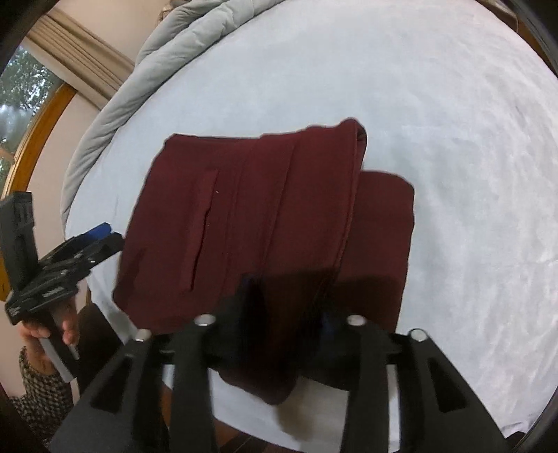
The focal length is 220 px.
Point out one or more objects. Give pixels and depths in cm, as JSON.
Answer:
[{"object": "pants", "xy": [244, 208], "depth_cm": 15.3}]

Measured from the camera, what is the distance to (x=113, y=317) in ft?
0.925

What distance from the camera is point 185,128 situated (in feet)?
1.156

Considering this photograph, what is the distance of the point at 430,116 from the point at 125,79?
5.124 ft

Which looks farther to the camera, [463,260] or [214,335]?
[463,260]

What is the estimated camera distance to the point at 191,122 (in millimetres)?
352

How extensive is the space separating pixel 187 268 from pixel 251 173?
0.311 ft

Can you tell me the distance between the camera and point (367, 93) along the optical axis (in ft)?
0.742

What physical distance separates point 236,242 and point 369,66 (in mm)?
325

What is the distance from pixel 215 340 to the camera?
6.7cm

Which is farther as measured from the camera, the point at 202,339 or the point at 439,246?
the point at 439,246

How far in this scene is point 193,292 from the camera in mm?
165

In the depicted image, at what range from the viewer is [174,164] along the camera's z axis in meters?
0.215

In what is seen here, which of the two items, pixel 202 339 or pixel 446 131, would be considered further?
pixel 446 131

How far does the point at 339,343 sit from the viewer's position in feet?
0.220

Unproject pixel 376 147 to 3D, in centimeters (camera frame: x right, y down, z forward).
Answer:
(10.3, -8.8, 20.1)

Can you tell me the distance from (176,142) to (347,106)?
0.220 metres

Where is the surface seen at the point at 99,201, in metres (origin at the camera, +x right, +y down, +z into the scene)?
(-0.476, -0.076, 0.418)
